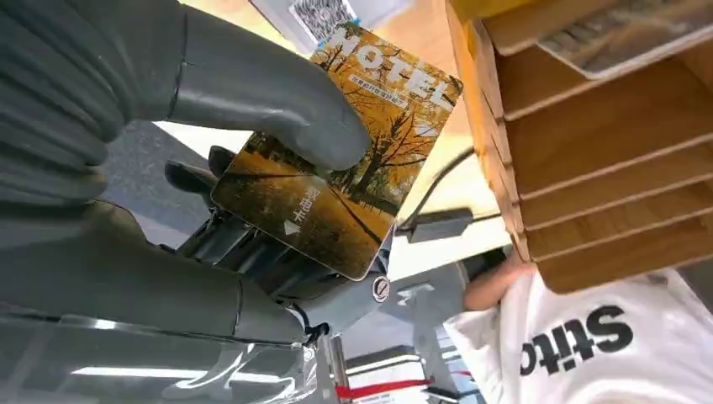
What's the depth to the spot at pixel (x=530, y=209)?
That's 0.209 m.
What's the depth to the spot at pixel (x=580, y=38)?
That's 0.134 m.
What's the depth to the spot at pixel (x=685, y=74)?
That's 0.185 m.
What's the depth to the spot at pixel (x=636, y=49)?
That's 0.114 m.
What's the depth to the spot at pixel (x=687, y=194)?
That's 0.200 m.
